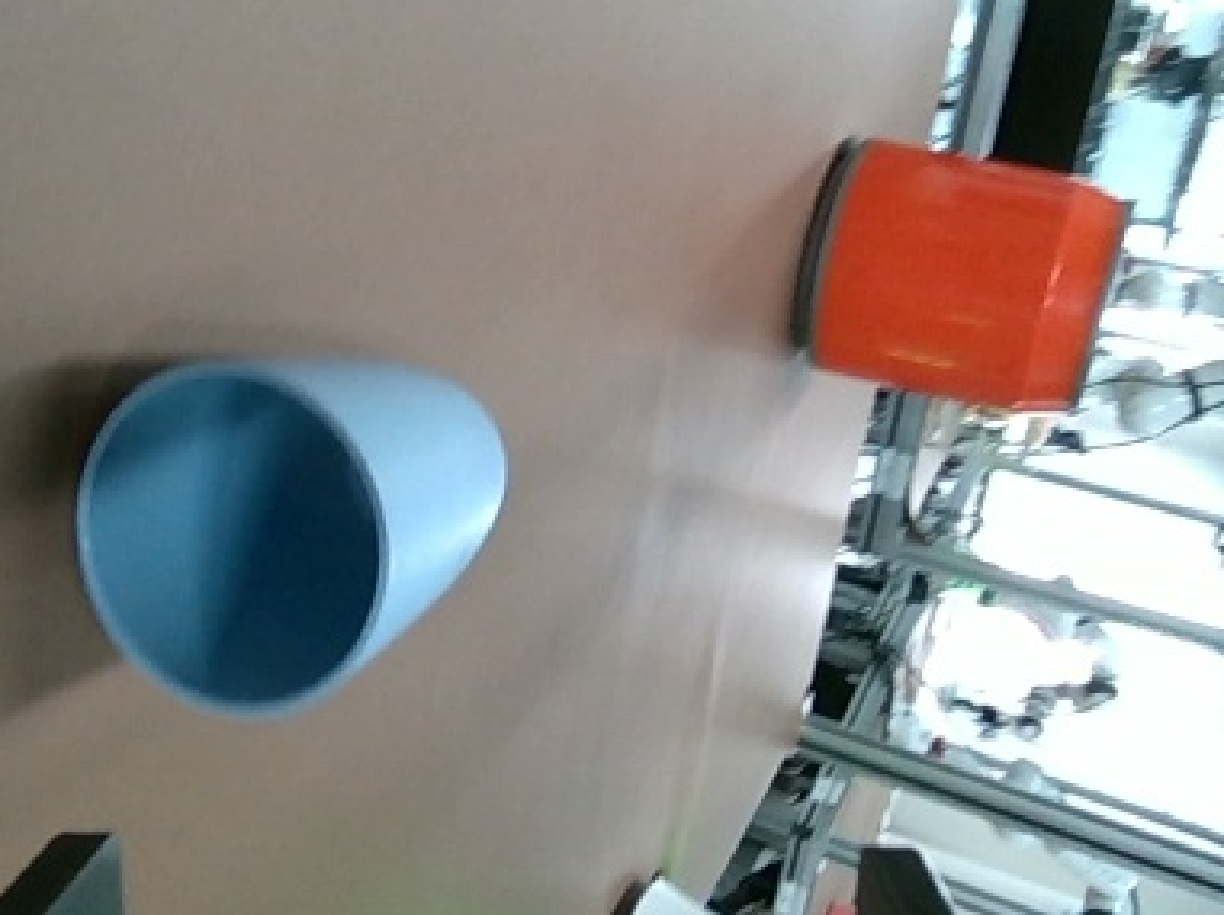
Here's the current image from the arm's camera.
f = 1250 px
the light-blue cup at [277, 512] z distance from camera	31.3 cm
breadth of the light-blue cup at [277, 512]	9.3 cm
